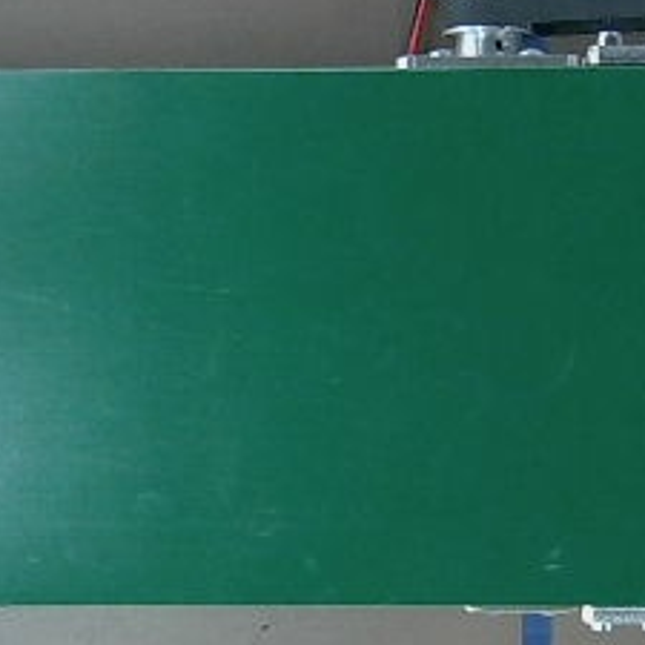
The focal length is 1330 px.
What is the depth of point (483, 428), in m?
0.375
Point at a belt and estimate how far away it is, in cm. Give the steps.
Location: (193, 328)
Edge pixels: (203, 73), (203, 603)
Size in the image = 603 − 73 = 530 px
Physical size ≈ 14.9 cm
Depth = focal length × physical size / size in the image = 1330 × 14.9 / 530 = 37.4 cm
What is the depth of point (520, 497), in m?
0.377
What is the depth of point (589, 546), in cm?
37.8
